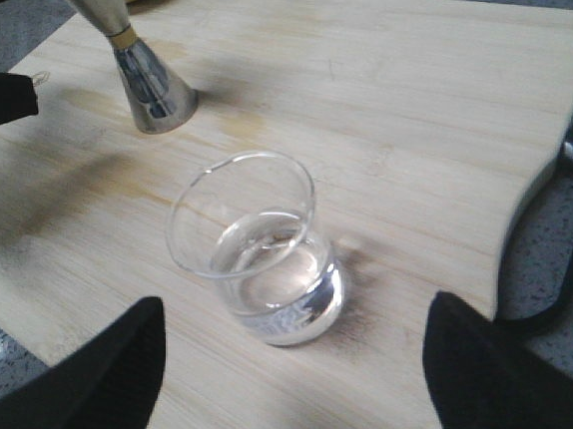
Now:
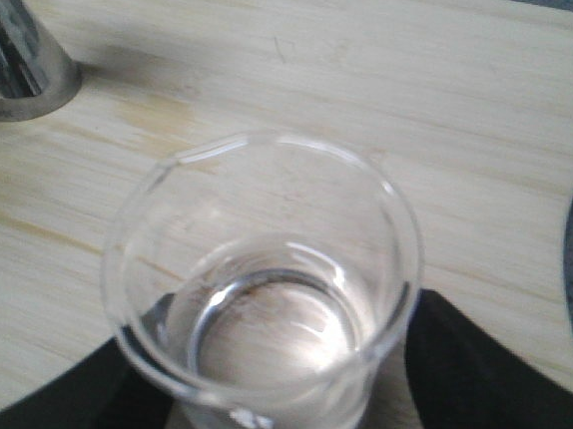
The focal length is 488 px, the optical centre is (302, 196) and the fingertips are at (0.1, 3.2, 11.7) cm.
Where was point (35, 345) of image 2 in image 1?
[160, 265]
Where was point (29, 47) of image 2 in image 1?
[162, 86]
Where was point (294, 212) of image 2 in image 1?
[321, 189]
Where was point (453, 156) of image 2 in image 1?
[445, 148]
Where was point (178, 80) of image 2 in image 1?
[257, 99]
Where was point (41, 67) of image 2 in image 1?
[170, 98]
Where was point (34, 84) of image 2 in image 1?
[167, 109]
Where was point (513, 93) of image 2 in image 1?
[512, 93]
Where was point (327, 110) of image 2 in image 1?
[358, 116]
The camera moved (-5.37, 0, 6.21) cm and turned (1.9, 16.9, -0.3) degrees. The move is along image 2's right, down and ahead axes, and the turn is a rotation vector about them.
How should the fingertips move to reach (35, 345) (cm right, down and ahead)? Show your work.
In image 1: (160, 265)
Lens distortion: small
Corrected for the turn = (160, 265) rotated by (-1.9, -16.9, 0.3) degrees = (-18, 292)
Disparity in x = -18 - 35 = -53 px
Pixels from centre = -18 - 302 = -320 px
Depth = (focal length × move right - pixels from centre × move ahead) / disparity = (488 × (-5.37) - (-320) × 6.21) / (-53) = (-2620.56 - (-1987.2)) / (-53) = -633.36 / (-53) = 12.0 cm
Right of the camera = (x - centre x) × depth / focal length = (35 - 302) × 12.0 / 488 = -6.6 cm
Down from the camera = (y - centre y) × depth / focal length = (345 - 196) × 12.0 / 488 = 3.7 cm
From the fingertips = (right, down, depth) - fingertips = (-6.6, 3.7, 12.0) - (0.1, 3.2, 11.7) = (-6.7, 0.5, 0.3) cm
Is that point where the fingertips would close? no
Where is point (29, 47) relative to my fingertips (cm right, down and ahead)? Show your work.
In image 1: (162, 86)
Lens distortion: small
Corrected for the turn = (162, 86) rotated by (-1.9, -16.9, 0.3) degrees = (-11, 87)
Disparity in x = -11 - 29 = -40 px
Pixels from centre = -11 - 302 = -313 px
Depth = (focal length × move right - pixels from centre × move ahead) / disparity = (488 × (-5.37) - (-313) × 6.21) / (-40) = (-2620.56 - (-1943.73)) / (-40) = -676.83 / (-40) = 16.9 cm
Right of the camera = (x - centre x) × depth / focal length = (29 - 302) × 16.9 / 488 = -9.5 cm
Down from the camera = (y - centre y) × depth / focal length = (47 - 196) × 16.9 / 488 = -5.2 cm
From the fingertips = (right, down, depth) - fingertips = (-9.5, -5.2, 16.9) - (0.1, 3.2, 11.7) = (-9.6, -8.4, 5.2) cm
Is that point where the fingertips would close? no
